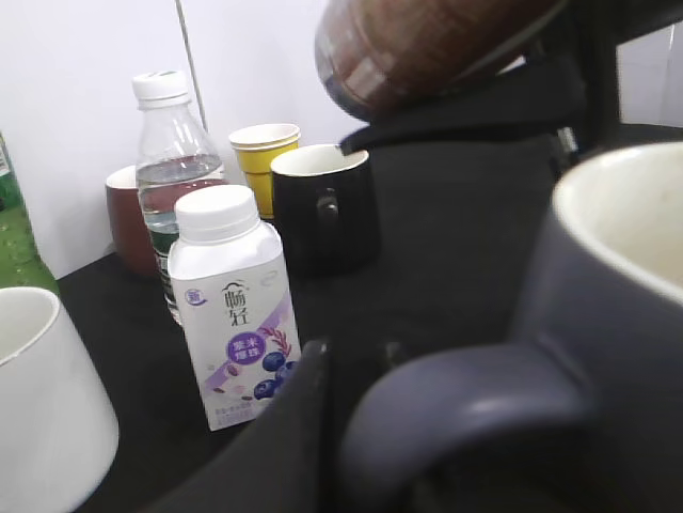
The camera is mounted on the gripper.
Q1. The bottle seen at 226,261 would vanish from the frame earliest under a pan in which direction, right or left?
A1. right

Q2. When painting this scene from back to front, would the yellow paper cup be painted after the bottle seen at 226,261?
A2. no

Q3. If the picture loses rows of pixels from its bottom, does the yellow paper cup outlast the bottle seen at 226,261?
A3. yes

